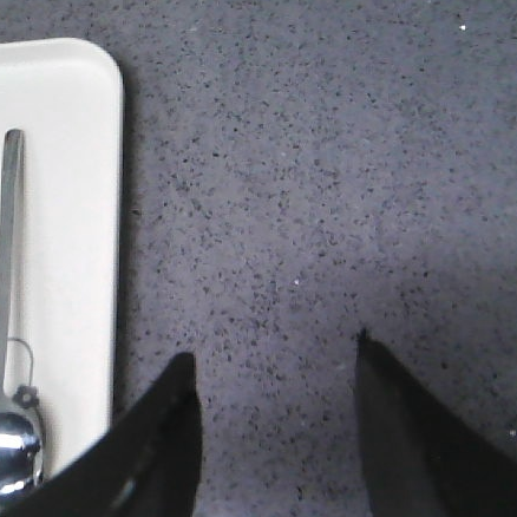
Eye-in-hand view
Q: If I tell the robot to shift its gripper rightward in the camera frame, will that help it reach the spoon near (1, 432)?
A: no
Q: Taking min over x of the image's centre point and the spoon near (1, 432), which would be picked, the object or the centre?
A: the object
